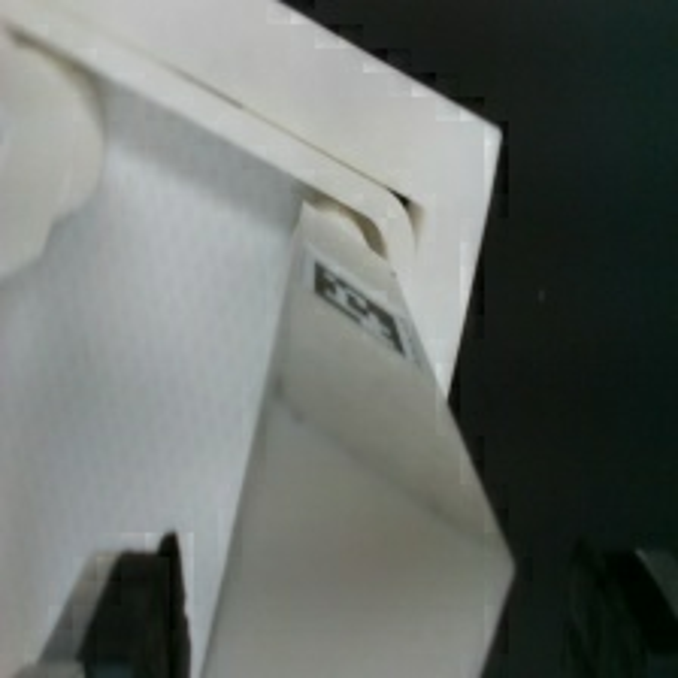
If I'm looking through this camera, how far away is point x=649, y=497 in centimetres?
21.1

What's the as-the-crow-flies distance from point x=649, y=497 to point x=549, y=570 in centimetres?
4.7

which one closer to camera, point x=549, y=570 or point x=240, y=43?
point x=240, y=43

